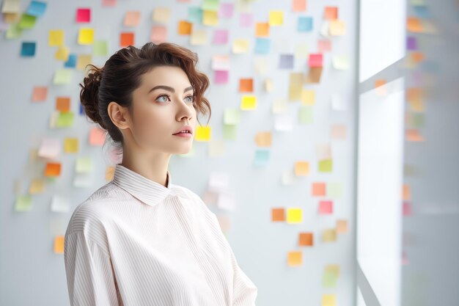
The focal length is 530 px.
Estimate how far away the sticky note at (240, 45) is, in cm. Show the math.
Edge pixels: (231, 46), (248, 46)
Actual size ≈ 8.4 cm
Apparent size = 248 - 231 = 17 px
Depth = focal length · actual size / apparent size = 530 · 8.4 / 17 = 261.9 cm
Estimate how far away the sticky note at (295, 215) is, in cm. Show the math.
Edge pixels: (286, 215), (302, 215)
Actual size ≈ 8.1 cm
Apparent size = 302 - 286 = 16 px
Depth = focal length · actual size / apparent size = 530 · 8.1 / 16 = 268.3 cm
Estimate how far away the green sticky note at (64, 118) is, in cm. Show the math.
Edge pixels: (56, 120), (73, 120)
Actual size ≈ 8.6 cm
Apparent size = 73 - 56 = 17 px
Depth = focal length · actual size / apparent size = 530 · 8.6 / 17 = 268.1 cm
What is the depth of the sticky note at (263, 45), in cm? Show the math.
Edge pixels: (262, 37), (262, 54)
Actual size ≈ 8.3 cm
Apparent size = 54 - 37 = 17 px
Depth = focal length · actual size / apparent size = 530 · 8.3 / 17 = 258.8 cm
